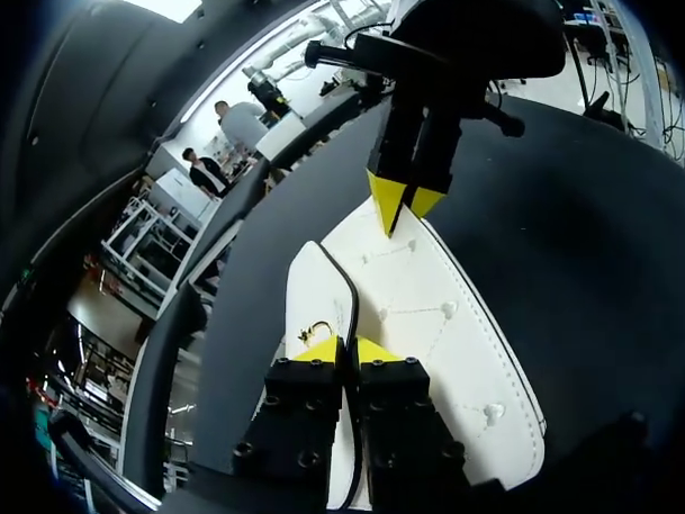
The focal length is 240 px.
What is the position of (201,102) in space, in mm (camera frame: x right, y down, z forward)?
(-3133, -3406, 3767)

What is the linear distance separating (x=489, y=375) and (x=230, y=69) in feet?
18.568

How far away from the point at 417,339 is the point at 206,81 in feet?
17.788

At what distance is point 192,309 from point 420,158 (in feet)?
3.778

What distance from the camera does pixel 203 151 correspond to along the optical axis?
457.1cm

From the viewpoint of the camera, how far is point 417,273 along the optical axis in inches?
4.86

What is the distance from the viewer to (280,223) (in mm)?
491

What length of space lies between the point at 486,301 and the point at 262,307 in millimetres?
289

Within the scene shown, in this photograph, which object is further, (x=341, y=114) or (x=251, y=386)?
(x=341, y=114)

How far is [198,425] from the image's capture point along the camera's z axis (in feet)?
0.835

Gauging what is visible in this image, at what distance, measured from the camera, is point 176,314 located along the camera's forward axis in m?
0.841

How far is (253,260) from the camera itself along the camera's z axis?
1.540 ft

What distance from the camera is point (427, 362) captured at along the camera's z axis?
97mm

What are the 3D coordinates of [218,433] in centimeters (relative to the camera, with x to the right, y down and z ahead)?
(-16.5, 23.4, 21.9)

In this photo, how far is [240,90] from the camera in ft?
12.518

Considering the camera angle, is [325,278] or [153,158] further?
[153,158]

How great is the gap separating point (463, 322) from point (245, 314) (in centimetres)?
33.8

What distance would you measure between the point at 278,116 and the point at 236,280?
4.722 m

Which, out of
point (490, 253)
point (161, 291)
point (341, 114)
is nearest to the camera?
point (490, 253)

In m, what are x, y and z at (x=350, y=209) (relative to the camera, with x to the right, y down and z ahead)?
(0.011, -0.066, 0.330)

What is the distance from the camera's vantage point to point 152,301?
2094mm

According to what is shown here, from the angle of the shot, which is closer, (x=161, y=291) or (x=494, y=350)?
(x=494, y=350)

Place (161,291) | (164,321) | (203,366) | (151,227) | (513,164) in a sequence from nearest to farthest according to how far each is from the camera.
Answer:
(513,164) → (203,366) → (164,321) → (161,291) → (151,227)
